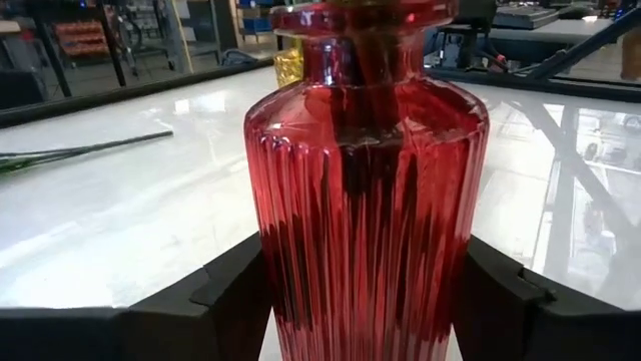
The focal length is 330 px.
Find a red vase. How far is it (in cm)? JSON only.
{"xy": [366, 181], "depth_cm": 6.2}
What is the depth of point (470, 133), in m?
0.063
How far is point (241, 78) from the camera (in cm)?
61.3
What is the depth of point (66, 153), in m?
0.308
